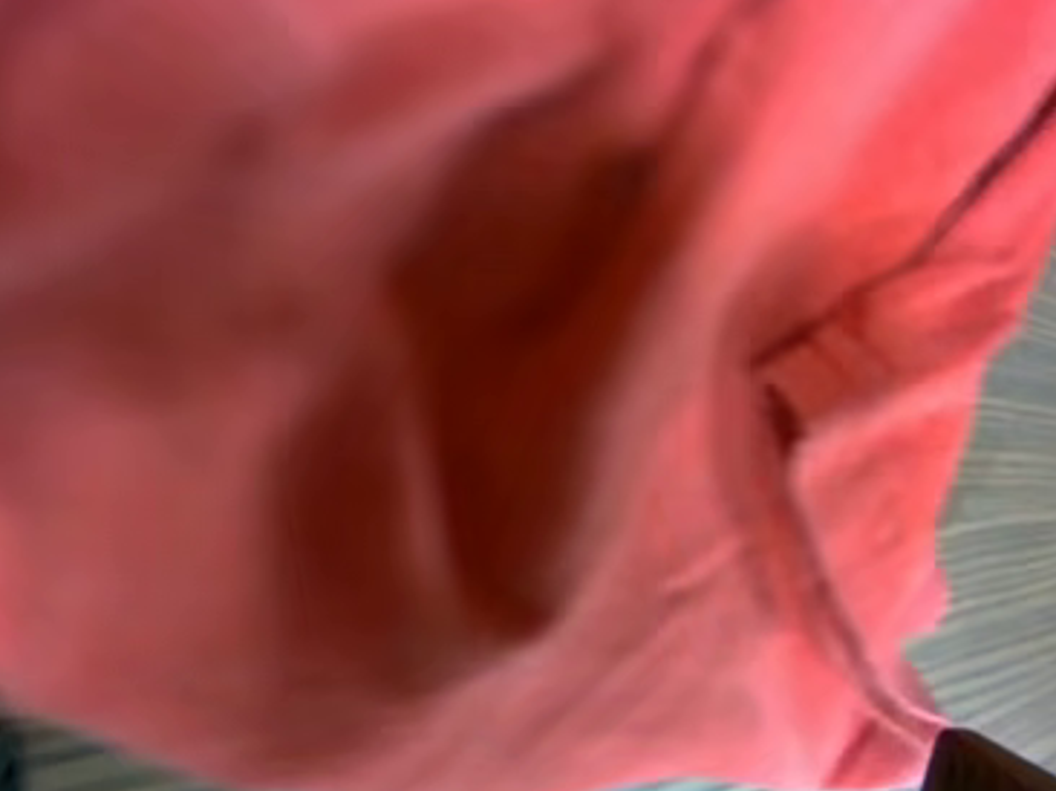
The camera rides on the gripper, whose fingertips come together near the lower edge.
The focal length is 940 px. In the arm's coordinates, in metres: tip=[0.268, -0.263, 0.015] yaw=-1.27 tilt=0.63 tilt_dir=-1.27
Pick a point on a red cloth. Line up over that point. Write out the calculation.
Red cloth: at (315, 313)
Where the gripper would land: (340, 641)
Error right in the picture ≈ 0.000 m
Error up in the picture ≈ 0.041 m
Picture right, in the arm's axes = (cos(yaw), sin(yaw)) = (cos(-1.27), sin(-1.27)) = (0.296, -0.955)
Picture up, in the arm's axes = (-sin(yaw), cos(yaw)) = (0.955, 0.296)
Move = error right × picture right + error up × picture up = 0.000 × (0.296, -0.955) + 0.041 × (0.955, 0.296) = (0.039, 0.012) m
New position = tip + move = (0.268, -0.263) + (0.039, 0.012) = (0.307, -0.251) m
Distance to move = √(0.039² + 0.012²) = 0.041 m
Already lined up (within 0.02 m)? 0.041 ≥ 0.02, so no
